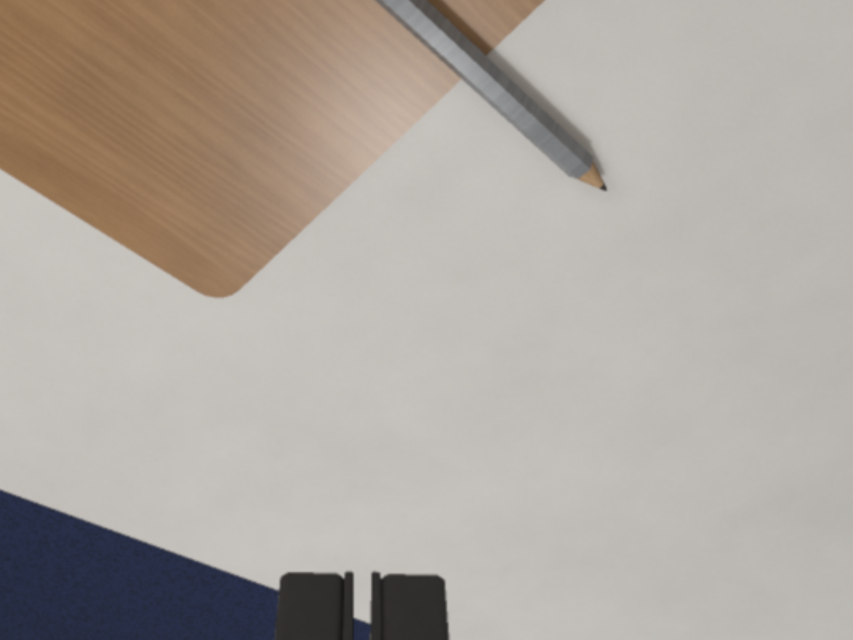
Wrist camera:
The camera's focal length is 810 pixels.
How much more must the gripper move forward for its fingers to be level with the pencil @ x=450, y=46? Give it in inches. 6.3 inches
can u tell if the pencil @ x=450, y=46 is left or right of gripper right
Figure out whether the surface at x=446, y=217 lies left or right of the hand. right
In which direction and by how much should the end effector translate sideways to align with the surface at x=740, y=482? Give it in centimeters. right: 17.2 centimeters
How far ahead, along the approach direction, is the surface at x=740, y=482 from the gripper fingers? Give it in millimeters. 169 millimeters
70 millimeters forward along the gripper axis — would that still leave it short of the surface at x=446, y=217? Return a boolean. true
